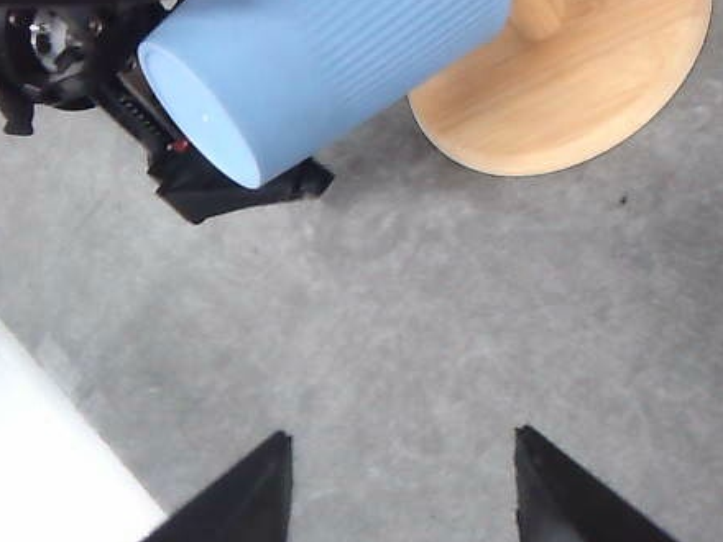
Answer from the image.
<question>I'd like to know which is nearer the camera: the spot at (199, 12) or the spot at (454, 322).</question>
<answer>spot at (199, 12)</answer>
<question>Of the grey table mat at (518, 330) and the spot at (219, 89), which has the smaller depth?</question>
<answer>spot at (219, 89)</answer>
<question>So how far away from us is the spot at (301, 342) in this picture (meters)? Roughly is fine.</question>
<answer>0.39</answer>
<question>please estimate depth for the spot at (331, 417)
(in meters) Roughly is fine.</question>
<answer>0.37</answer>
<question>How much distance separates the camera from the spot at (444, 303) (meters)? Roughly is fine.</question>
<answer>0.35</answer>
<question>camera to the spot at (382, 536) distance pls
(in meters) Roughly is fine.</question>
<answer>0.33</answer>
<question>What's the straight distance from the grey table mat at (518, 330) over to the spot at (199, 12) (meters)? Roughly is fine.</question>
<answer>0.19</answer>
